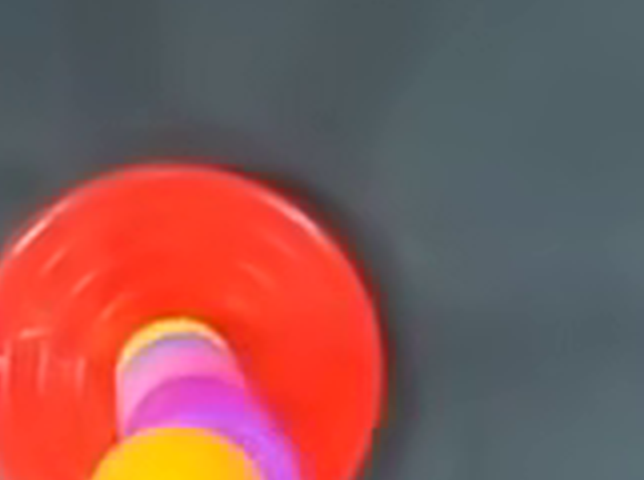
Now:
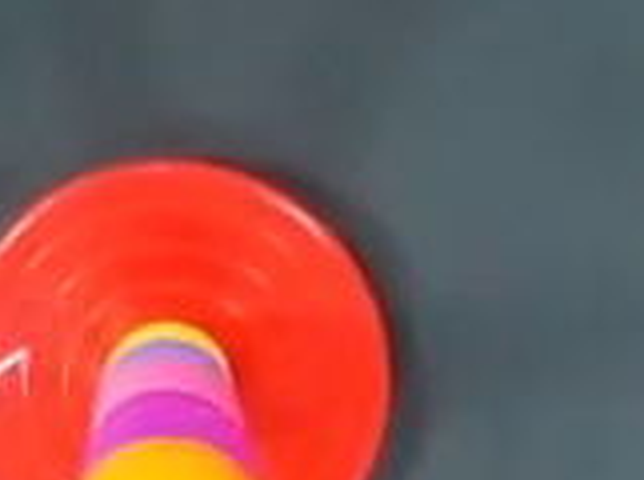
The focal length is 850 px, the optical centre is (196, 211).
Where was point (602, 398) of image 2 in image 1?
[575, 406]
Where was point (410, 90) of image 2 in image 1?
[409, 111]
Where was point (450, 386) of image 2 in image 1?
[435, 390]
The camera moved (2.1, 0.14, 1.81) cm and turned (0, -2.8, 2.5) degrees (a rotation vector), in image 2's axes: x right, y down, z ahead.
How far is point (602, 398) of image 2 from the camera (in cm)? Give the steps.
In image 1: (575, 406)
Lens distortion: too large to triangulate
Estimated depth ≈ 32.4 cm
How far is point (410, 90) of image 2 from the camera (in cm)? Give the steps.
In image 1: (409, 111)
Lens distortion: small
With the camera's turn undone = (409, 111) rotated by (0, 2.8, -2.5) degrees = (449, 99)
Disparity in x = 449 - 410 = 39 px
Pixels from centre = 449 - 196 = 253 px
Depth = (focal length × move right - pixels from centre × move ahead) / disparity = (850 × 2.1 - 253 × 1.81) / 39 = (1785 - 457.93) / 39 = 1327.07 / 39 = 34.0 cm
